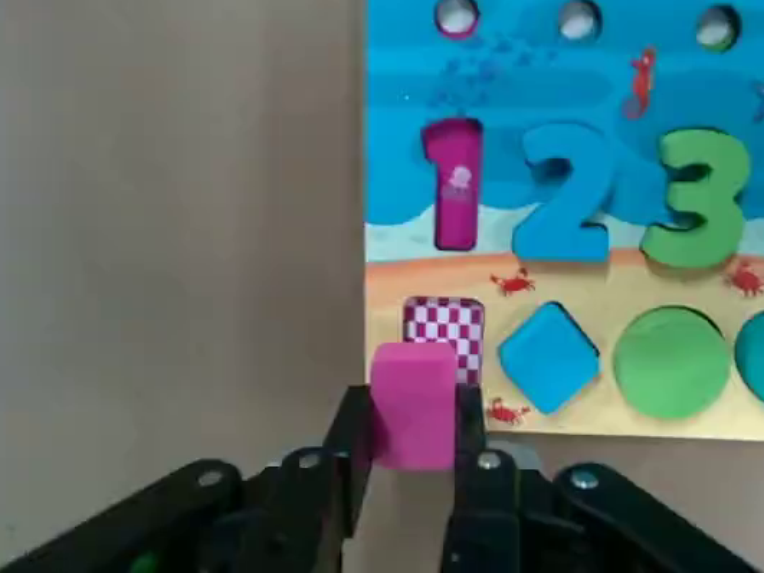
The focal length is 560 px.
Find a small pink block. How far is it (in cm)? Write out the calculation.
Location: (412, 377)
Endpoints: (412, 344), (412, 470)
Span in the image = 470 - 344 = 126 px
True span ~ 3.4 cm
Distance = focal length * true span / span in the image = 560 * 3.4 / 126 = 15.1 cm
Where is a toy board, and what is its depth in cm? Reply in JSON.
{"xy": [636, 118], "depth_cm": 15.3}
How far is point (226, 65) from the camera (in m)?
0.157
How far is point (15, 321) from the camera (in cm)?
17.6
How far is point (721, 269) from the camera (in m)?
0.163
